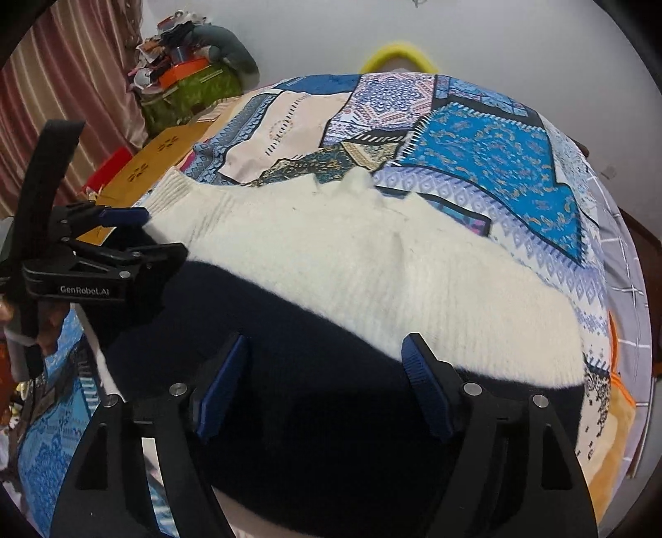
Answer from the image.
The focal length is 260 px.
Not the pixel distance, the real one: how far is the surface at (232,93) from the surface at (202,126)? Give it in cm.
95 cm
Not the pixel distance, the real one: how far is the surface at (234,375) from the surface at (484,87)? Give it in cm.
62 cm
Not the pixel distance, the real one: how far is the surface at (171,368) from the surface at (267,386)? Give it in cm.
6 cm
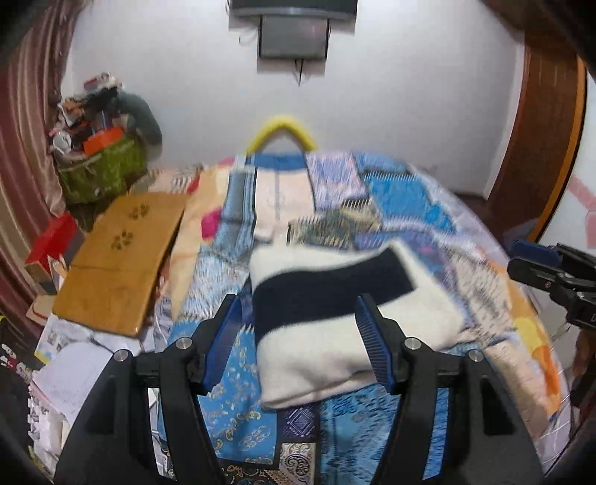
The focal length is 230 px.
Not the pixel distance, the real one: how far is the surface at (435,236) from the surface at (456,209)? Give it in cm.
30 cm
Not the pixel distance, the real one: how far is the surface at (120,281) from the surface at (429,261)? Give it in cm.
68 cm
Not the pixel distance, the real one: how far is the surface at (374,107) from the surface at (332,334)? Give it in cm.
157 cm
